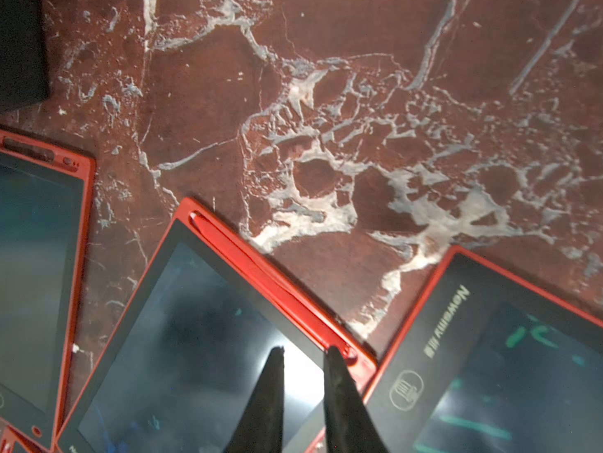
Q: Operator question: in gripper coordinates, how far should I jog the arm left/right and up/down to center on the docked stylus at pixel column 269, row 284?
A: Shift 2.0 centimeters to the left and 2.4 centimeters down.
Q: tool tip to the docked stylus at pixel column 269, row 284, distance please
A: Close to 6.9 centimeters.
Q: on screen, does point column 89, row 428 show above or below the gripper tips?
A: Point column 89, row 428 appears below the gripper tips in the photo.
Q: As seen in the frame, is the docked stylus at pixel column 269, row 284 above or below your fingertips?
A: In the frame, the docked stylus at pixel column 269, row 284 is above the fingertips.
